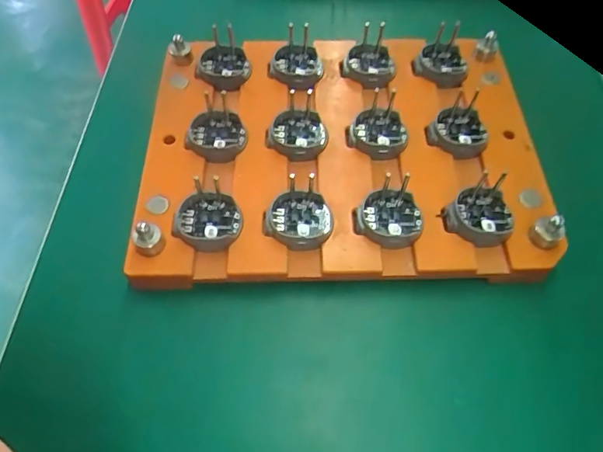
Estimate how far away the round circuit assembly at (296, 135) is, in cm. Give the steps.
Endpoints: (266, 135), (328, 135)
Physical span ≈ 3.0 cm
Apparent span = 328 - 266 = 62 px
Focal length ≈ 480 px
Distance from the camera = focal length × physical span / apparent span = 480 × 3.0 / 62 = 23.2 cm
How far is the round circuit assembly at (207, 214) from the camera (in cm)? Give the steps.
Endpoints: (215, 176), (214, 252)
Physical span ≈ 3.3 cm
Apparent span = √((215 - 214)² + (252 - 176)²) = 76 px
Distance from the camera = focal length × physical span / apparent span = 480 × 3.3 / 76 = 20.8 cm
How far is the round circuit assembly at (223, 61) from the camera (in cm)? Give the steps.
Endpoints: (229, 24), (229, 91)
Physical span ≈ 3.6 cm
Apparent span = 91 - 24 = 67 px
Distance from the camera = focal length × physical span / apparent span = 480 × 3.6 / 67 = 25.8 cm
